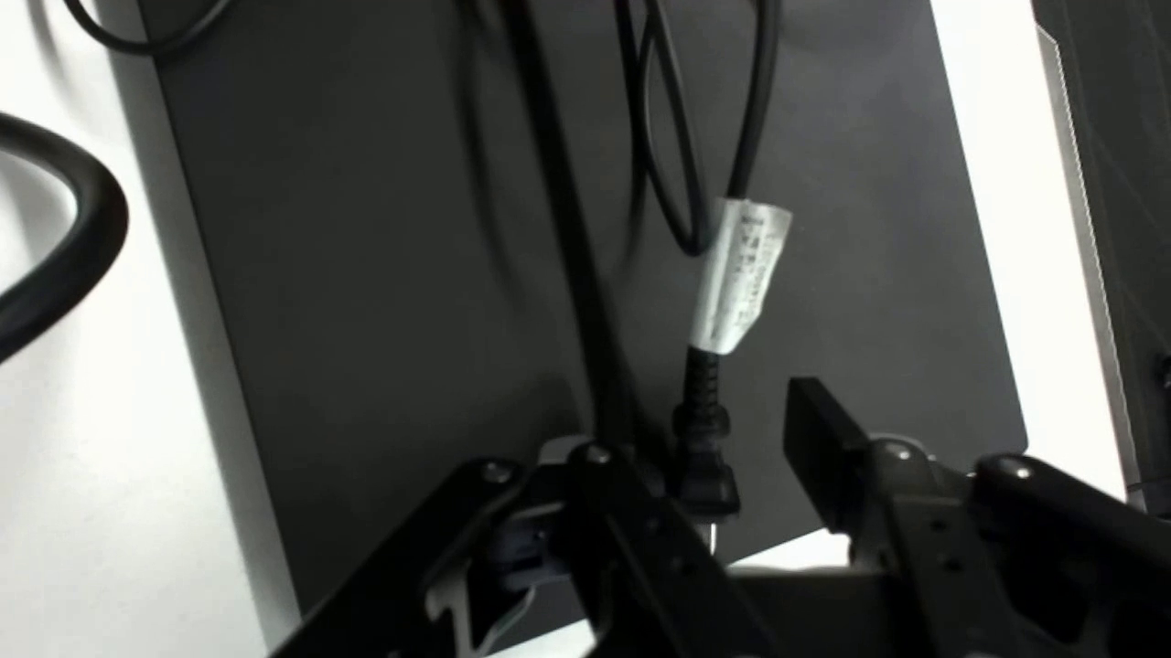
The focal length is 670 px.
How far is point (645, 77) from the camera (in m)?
0.188
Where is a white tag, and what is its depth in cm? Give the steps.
Location: (754, 222)
Opposite edges: (720, 353), (758, 203)
Apparent size = sqrt((758 - 720)^2 + (353 - 203)^2) = 155 px
Physical size ≈ 3.5 cm
Distance from the camera = focal length * physical size / apparent size = 670 * 3.5 / 155 = 15.1 cm
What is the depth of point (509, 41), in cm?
18.2
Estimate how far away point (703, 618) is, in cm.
7.5
